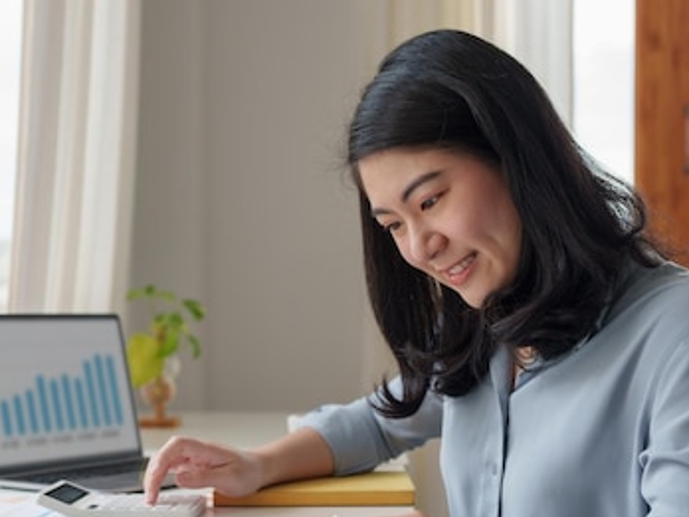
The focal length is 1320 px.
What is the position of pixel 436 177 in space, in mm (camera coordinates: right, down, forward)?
(96, -85, 1383)

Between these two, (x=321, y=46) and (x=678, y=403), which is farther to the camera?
(x=321, y=46)

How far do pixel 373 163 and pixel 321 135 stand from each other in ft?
5.67

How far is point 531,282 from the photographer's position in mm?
1415

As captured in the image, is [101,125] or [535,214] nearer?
[535,214]

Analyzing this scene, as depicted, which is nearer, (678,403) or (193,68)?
(678,403)

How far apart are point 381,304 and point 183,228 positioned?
1516 millimetres

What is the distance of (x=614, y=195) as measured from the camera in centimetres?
144

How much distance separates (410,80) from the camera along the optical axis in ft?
4.59

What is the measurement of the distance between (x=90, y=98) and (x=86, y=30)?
0.14 m

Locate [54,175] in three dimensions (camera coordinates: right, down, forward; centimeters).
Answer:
(-57, -16, 256)

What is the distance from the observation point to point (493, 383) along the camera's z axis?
1519 millimetres

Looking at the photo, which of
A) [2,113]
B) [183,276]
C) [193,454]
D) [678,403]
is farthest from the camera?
[183,276]

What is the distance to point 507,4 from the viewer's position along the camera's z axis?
3.07 m

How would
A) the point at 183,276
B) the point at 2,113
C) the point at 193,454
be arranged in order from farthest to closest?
1. the point at 183,276
2. the point at 2,113
3. the point at 193,454

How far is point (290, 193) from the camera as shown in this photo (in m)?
3.15

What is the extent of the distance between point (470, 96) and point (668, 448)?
0.41 meters

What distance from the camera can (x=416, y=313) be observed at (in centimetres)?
166

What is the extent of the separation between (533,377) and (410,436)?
405 mm

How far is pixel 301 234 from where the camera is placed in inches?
124

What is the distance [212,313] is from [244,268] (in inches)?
5.3

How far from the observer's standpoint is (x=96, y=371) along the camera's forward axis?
2.04 metres

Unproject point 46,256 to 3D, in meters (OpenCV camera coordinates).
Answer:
(-0.58, 0.00, 2.53)
